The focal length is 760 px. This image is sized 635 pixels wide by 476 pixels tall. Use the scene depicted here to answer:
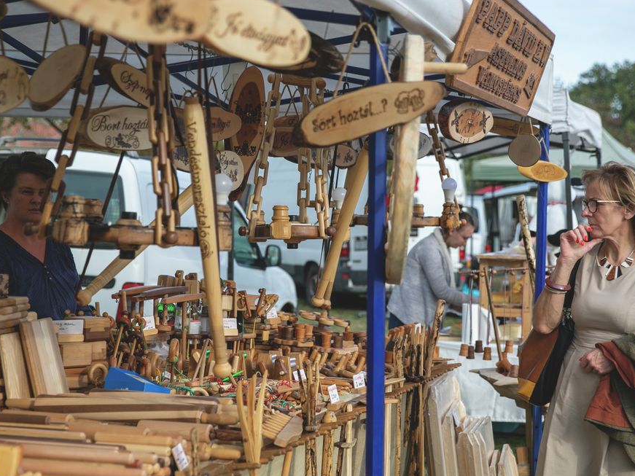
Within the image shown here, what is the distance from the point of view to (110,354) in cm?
300

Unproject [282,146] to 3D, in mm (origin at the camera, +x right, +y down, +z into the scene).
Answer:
(-166, -431, 3626)

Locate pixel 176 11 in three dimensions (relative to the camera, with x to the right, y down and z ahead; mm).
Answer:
(-253, -407, 1377)

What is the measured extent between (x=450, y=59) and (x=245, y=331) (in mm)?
1635

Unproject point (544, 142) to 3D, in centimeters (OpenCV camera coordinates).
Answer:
(128, -54, 435)

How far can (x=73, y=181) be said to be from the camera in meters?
6.32

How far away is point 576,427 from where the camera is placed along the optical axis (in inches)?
117

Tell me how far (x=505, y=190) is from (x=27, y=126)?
31.3 ft

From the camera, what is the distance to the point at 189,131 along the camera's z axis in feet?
6.43

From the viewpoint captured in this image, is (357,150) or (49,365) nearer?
(49,365)

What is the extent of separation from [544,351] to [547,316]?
168mm

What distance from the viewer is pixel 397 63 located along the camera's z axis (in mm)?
2511

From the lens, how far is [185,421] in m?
2.25

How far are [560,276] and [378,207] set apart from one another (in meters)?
0.94

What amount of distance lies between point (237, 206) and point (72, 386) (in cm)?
531

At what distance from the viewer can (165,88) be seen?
2225 millimetres

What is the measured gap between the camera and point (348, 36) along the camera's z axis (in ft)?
10.3

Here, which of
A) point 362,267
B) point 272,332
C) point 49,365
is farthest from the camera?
point 362,267

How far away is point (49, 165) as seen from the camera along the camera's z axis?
3332mm

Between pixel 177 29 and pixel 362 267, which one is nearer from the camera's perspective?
pixel 177 29

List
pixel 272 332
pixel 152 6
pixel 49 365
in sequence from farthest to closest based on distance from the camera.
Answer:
pixel 272 332 > pixel 49 365 > pixel 152 6

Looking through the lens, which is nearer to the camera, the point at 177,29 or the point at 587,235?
the point at 177,29

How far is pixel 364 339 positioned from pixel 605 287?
4.89 ft
